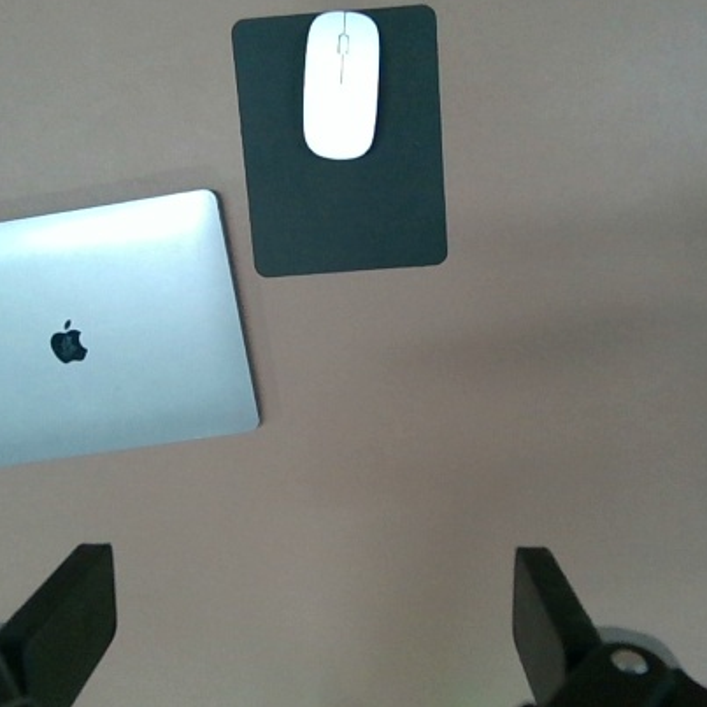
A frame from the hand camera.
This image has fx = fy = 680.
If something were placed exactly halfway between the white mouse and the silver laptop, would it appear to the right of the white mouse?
No.
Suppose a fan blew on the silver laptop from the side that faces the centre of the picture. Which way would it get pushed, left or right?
Left.
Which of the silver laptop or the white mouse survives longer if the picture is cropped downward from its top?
The silver laptop.
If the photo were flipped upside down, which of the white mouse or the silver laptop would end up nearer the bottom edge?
The white mouse.
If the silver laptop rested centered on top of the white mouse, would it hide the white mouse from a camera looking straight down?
Yes.
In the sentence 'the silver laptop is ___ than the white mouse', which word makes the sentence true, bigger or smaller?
Bigger.
